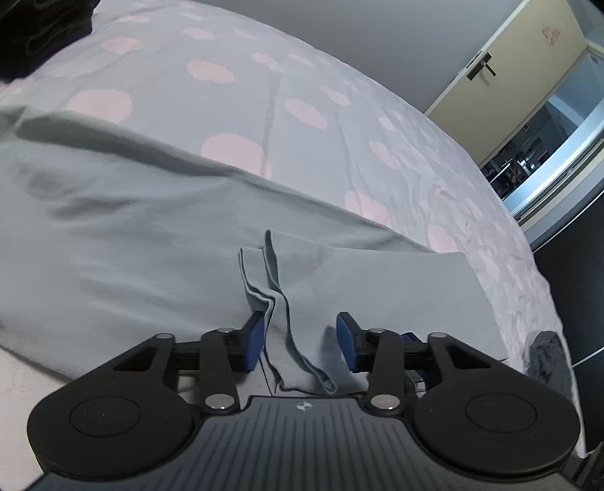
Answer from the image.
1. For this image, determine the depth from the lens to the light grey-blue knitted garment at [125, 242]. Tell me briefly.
14.1 cm or so.
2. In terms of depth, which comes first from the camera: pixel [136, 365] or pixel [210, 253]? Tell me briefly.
Looks like pixel [136, 365].
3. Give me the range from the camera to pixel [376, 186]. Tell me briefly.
Looks like 33.6 cm.
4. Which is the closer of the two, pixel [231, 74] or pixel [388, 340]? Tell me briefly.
Pixel [388, 340], I think.
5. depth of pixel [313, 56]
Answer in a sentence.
That's 64.3 cm.
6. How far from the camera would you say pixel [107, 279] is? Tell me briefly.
12.5 cm or so.
